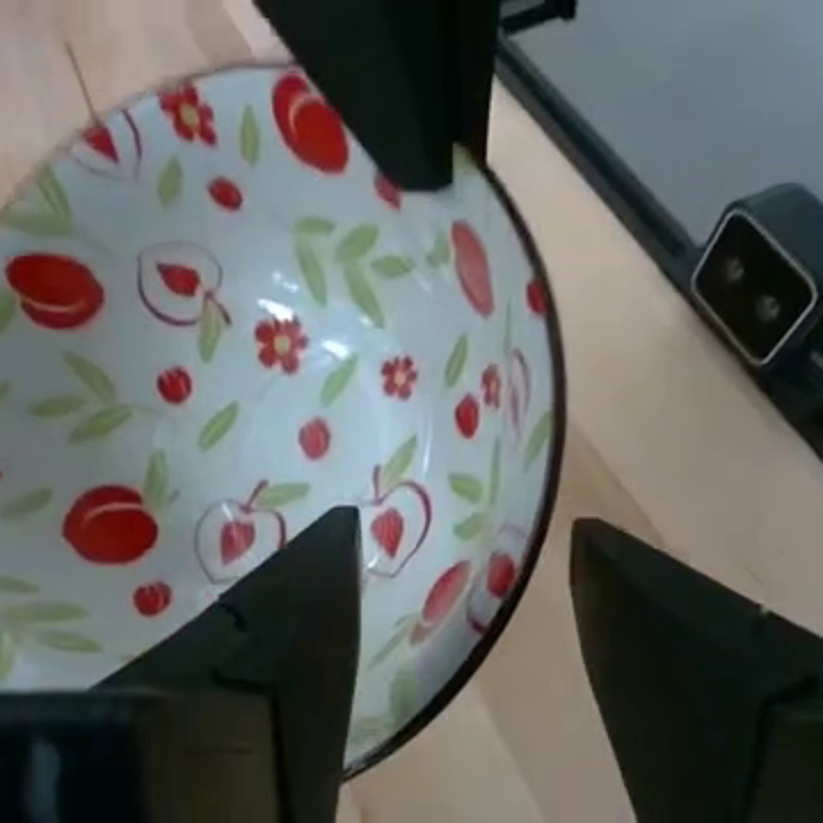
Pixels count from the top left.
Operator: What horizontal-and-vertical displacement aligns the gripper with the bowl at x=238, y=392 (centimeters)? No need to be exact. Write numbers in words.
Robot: four centimetres to the left, one centimetre up
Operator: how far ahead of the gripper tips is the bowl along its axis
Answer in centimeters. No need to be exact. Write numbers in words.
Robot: five centimetres
